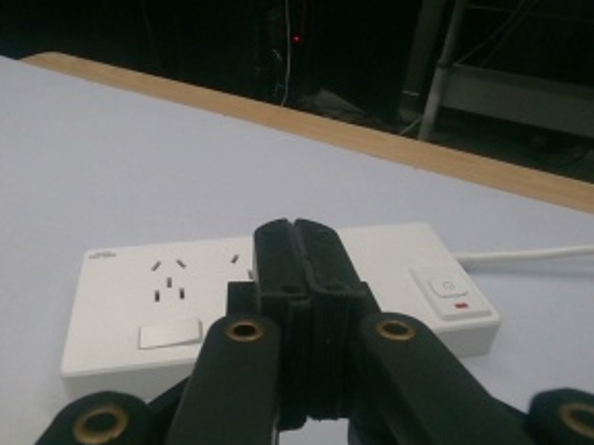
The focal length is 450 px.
The power strip @ x=158, y=299 — depth? No need to be exact. Reply in plain English.
In this image, the depth of the power strip @ x=158, y=299 is roughly 226 millimetres.
The spot at pixel x=274, y=234 closer than the spot at pixel x=1, y=172? (Y/N)
Y
State how much farther from the camera the spot at pixel x=311, y=147 is than the spot at pixel x=414, y=257. No need to be exact. Reply in plain English.
The difference in camera distance, the spot at pixel x=311, y=147 minus the spot at pixel x=414, y=257, is 156 millimetres.
What's the straight distance from the power strip @ x=158, y=299 over to the spot at pixel x=274, y=234? No need to be exact. Reply in plain English.
distance from the power strip @ x=158, y=299 to the spot at pixel x=274, y=234 is roughly 145 millimetres
